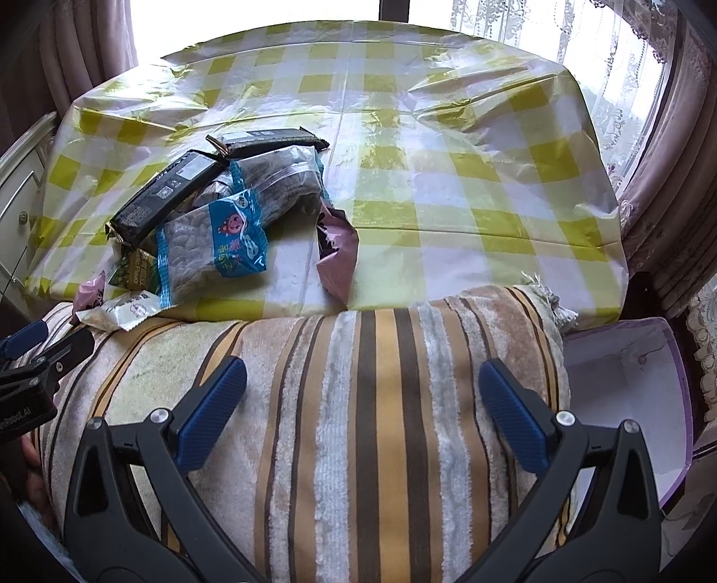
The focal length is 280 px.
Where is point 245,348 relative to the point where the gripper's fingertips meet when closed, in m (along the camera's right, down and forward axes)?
(-0.061, -0.001, 0.000)

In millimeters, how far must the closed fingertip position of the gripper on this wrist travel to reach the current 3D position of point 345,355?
12

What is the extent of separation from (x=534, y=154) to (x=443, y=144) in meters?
0.123

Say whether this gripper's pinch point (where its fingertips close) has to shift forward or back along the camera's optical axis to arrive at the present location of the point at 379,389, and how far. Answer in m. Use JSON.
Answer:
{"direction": "back", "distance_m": 0.021}

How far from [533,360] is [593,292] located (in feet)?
0.534

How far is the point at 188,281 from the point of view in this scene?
17.0cm

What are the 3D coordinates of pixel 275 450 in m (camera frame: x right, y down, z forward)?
(-0.035, 0.068, 0.091)

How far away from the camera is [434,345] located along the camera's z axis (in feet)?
0.396

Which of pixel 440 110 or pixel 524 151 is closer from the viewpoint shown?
pixel 524 151

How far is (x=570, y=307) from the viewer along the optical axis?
0.187 metres

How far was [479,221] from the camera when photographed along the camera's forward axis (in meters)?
0.239

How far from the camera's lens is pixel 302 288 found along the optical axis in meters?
0.192

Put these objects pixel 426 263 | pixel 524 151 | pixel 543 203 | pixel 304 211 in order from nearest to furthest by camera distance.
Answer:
pixel 426 263, pixel 304 211, pixel 543 203, pixel 524 151

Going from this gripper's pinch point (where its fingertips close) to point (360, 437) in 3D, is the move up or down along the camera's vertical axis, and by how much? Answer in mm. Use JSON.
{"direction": "down", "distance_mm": 24}

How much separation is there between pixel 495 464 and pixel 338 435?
0.064 meters

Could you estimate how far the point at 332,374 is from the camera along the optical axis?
11.5cm

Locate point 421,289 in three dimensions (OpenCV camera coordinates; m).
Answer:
(0.042, 0.007, 0.194)

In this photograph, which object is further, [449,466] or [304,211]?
[304,211]

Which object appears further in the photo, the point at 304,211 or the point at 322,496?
the point at 304,211

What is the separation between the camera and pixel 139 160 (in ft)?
1.054

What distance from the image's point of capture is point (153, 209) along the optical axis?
183mm

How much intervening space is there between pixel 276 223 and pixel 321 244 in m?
0.062

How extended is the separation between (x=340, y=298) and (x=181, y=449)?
13.5 cm

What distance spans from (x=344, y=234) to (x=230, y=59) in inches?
22.18

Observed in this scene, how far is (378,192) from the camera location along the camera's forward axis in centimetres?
25.7

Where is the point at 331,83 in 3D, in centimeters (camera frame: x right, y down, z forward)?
(-5.4, -33.9, 39.0)

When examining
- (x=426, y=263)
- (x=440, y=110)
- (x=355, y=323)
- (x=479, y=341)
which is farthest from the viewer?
(x=440, y=110)
